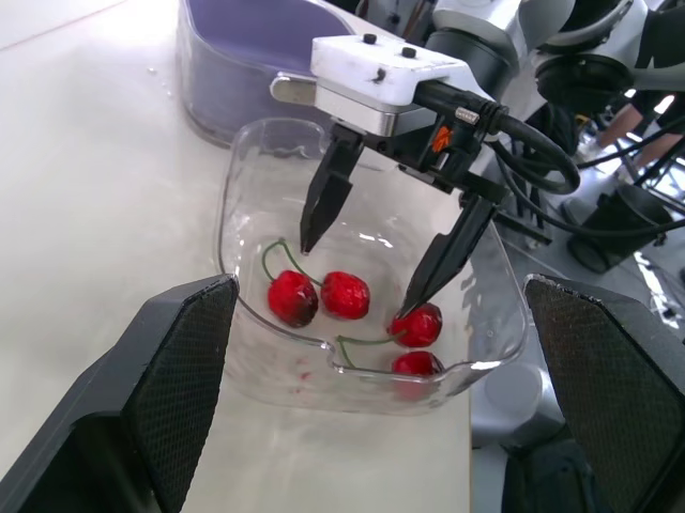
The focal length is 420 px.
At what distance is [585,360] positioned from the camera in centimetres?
7.7

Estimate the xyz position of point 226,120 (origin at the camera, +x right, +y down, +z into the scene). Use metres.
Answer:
(-0.086, -0.100, 0.309)

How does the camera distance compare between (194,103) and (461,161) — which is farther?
(194,103)

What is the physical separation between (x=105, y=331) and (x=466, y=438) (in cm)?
19.5

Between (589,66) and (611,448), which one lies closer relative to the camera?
(611,448)

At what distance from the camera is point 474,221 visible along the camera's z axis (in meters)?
0.205

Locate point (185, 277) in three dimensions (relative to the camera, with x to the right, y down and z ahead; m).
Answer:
(-0.088, 0.012, 0.233)

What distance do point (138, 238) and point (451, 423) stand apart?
20.5cm

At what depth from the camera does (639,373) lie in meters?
0.064

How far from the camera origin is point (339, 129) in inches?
9.00

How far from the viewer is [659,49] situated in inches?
10.59

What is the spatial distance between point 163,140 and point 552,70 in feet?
0.931

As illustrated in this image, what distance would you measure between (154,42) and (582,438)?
0.445 metres

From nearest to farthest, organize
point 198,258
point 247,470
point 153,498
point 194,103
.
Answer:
1. point 153,498
2. point 247,470
3. point 198,258
4. point 194,103

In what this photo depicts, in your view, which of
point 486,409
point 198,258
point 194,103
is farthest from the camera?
point 486,409

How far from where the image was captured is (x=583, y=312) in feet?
0.258

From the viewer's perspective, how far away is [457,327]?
0.927 ft

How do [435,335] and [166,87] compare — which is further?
[166,87]

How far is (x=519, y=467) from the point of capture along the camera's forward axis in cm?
41.4

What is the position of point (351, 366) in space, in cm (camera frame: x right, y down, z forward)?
(0.4, 6.2, 23.6)

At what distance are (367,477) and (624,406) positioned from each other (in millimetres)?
159

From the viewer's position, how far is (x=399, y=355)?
251mm

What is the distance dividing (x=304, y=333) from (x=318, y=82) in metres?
0.135
